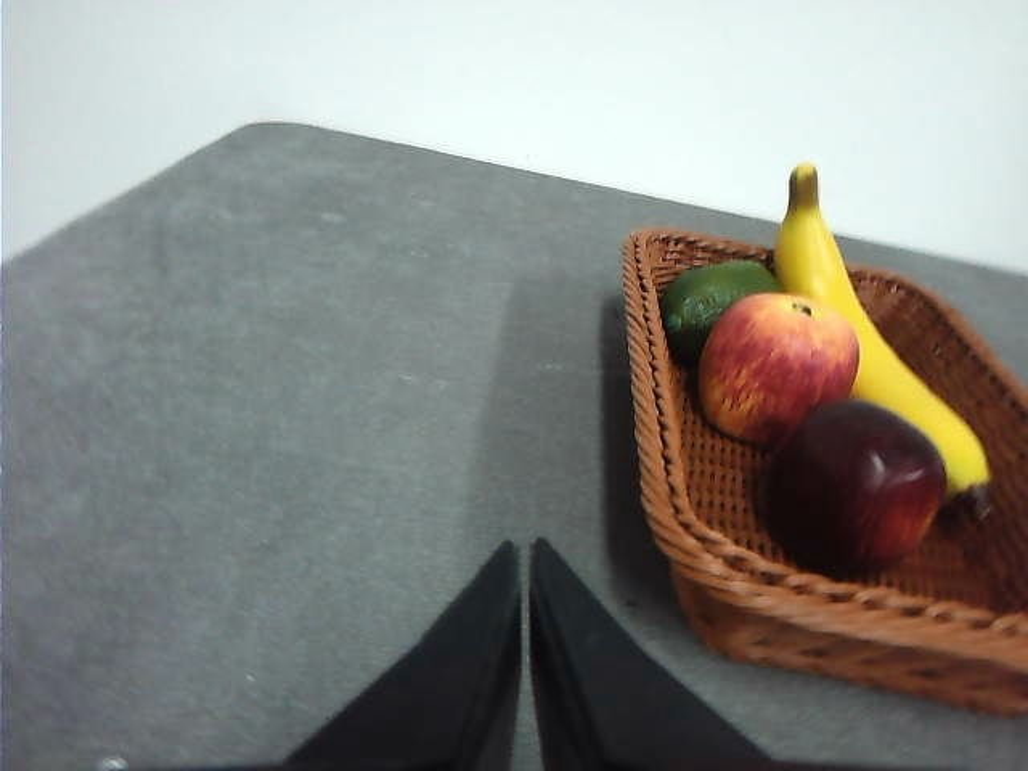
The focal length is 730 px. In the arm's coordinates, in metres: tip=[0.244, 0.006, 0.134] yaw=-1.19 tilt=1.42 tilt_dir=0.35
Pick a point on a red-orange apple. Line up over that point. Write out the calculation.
Red-orange apple: at (778, 363)
Spot straight below the gripper: below the image
Error right in the image: about 0.122 m
Error up in the image: about 0.195 m
Image right, in the arm's axes = (cos(yaw), sin(yaw)) = (cos(-1.19), sin(-1.19)) = (0.372, -0.928)
Image up, in the arm's axes = (-sin(yaw), cos(yaw)) = (0.928, 0.372)
Move = error right * image right + error up * image up = 0.122 * (0.372, -0.928) + 0.195 * (0.928, 0.372) = (0.226, -0.041) m
Target = tip + move = (0.244, 0.006) + (0.226, -0.041) = (0.470, -0.035) m
Distance to move = sqrt(0.226^2 + (-0.041)^2) = 0.230 m
Lined up before the move (within 0.02 m)? 0.230 >= 0.02, so no
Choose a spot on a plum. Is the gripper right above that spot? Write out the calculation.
Plum: at (856, 484)
Spot straight below the gripper: below the image
Error right in the image: about 0.133 m
Error up in the image: about 0.123 m
Image right, in the arm's axes = (cos(yaw), sin(yaw)) = (cos(-1.19), sin(-1.19)) = (0.372, -0.928)
Image up, in the arm's axes = (-sin(yaw), cos(yaw)) = (0.928, 0.372)
Move = error right * image right + error up * image up = 0.133 * (0.372, -0.928) + 0.123 * (0.928, 0.372) = (0.164, -0.078) m
Target = tip + move = (0.244, 0.006) + (0.164, -0.078) = (0.408, -0.072) m
Distance to move = sqrt(0.164^2 + (-0.078)^2) = 0.182 m
Lined up (within 0.02 m)? 0.182 >= 0.02, so no
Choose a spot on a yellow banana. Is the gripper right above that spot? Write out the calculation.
Yellow banana: at (893, 381)
Spot straight below the gripper: below the image
Error right in the image: about 0.192 m
Error up in the image: about 0.219 m
Image right, in the arm's axes = (cos(yaw), sin(yaw)) = (cos(-1.19), sin(-1.19)) = (0.372, -0.928)
Image up, in the arm's axes = (-sin(yaw), cos(yaw)) = (0.928, 0.372)
Move = error right * image right + error up * image up = 0.192 * (0.372, -0.928) + 0.219 * (0.928, 0.372) = (0.275, -0.097) m
Target = tip + move = (0.244, 0.006) + (0.275, -0.097) = (0.519, -0.091) m
Distance to move = sqrt(0.275^2 + (-0.097)^2) = 0.292 m
Lined up (within 0.02 m)? 0.292 >= 0.02, so no
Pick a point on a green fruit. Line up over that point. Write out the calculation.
Green fruit: at (717, 297)
Spot straight below the gripper: below the image
Error right in the image: about 0.111 m
Error up in the image: about 0.266 m
Image right, in the arm's axes = (cos(yaw), sin(yaw)) = (cos(-1.19), sin(-1.19)) = (0.372, -0.928)
Image up, in the arm's axes = (-sin(yaw), cos(yaw)) = (0.928, 0.372)
Move = error right * image right + error up * image up = 0.111 * (0.372, -0.928) + 0.266 * (0.928, 0.372) = (0.288, -0.004) m
Target = tip + move = (0.244, 0.006) + (0.288, -0.004) = (0.532, 0.002) m
Distance to move = sqrt(0.288^2 + (-0.004)^2) = 0.288 m
Lined up before the move (within 0.02 m)? 0.288 >= 0.02, so no
